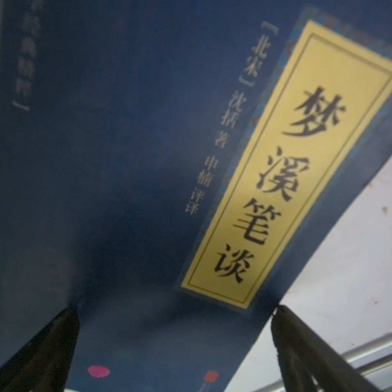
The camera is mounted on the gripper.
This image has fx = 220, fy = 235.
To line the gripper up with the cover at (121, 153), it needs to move 2.0 centimetres left.
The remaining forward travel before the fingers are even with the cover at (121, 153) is 1.4 centimetres.
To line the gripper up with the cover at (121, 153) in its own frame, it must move 6.5 centimetres up.
